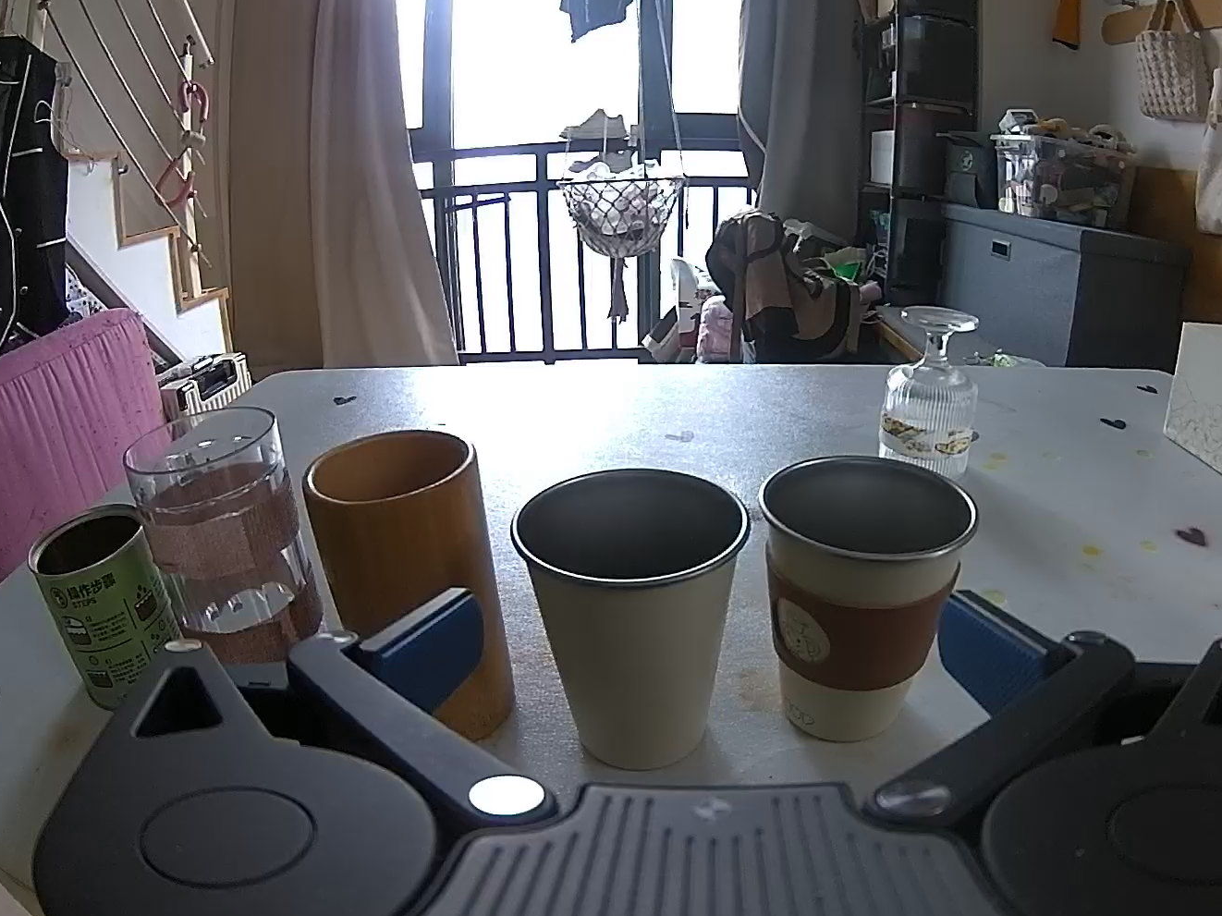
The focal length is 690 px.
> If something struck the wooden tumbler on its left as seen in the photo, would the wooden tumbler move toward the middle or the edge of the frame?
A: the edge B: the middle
B
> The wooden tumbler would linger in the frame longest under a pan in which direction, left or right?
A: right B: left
B
